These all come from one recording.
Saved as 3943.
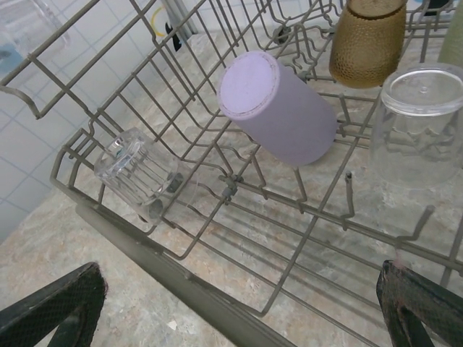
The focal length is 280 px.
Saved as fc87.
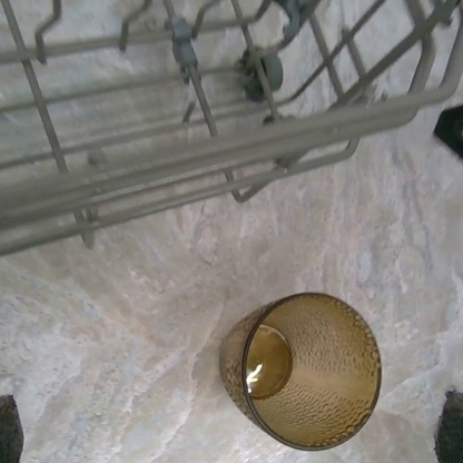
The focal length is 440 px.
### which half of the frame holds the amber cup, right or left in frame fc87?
Right

